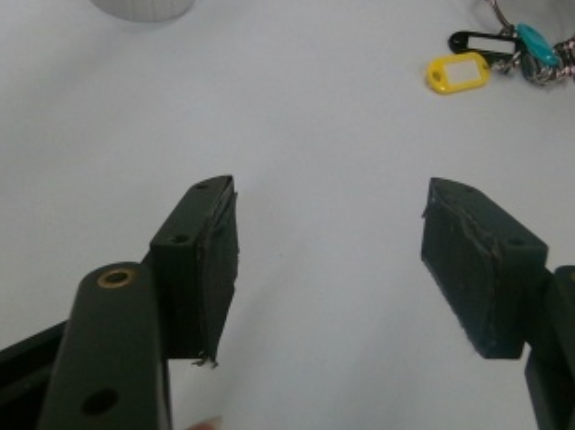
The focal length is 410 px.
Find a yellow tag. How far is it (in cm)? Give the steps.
Position in the image: (457, 71)
Endpoints: (453, 55), (460, 90)
Span in pixels = √((460 − 453)² + (90 − 55)²) = 36 px
Physical span ≈ 2.2 cm
Depth = focal length × physical span / span in pixels = 410 × 2.2 / 36 = 25.1 cm
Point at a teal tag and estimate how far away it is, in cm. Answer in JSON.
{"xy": [540, 49], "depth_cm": 25.3}
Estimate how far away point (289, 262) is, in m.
0.175
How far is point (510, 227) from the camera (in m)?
0.083
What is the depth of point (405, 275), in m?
0.186
